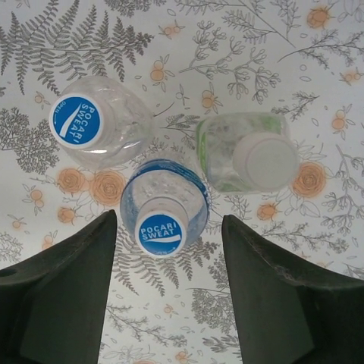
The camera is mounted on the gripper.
Which sits in front relative to the camera, the white cap at [264, 162] or the surface at [11, 99]?
Answer: The white cap at [264, 162] sits closer.
So how far away from us is the blue-label bottle at [190, 190] in this picture (mm)?
Answer: About 194 mm.
How far does the blue-topped cap at [76, 121] lie from the point of view of this shot (mm)?
Answer: 152 mm.
What's the depth of the green-tinted bottle at [224, 151] in this frame (mm)?
Answer: The green-tinted bottle at [224, 151] sits about 196 mm away.
depth of the surface at [173, 235]
In mm, please.
Answer: The depth is 166 mm.
Depth estimate for the surface at [73, 111], please. In mm, please.
Answer: 151 mm or so.
Give me the difference in range between the surface at [331, 257] and the surface at [265, 351], the first being farther. In mm, please.
Answer: That's about 260 mm.
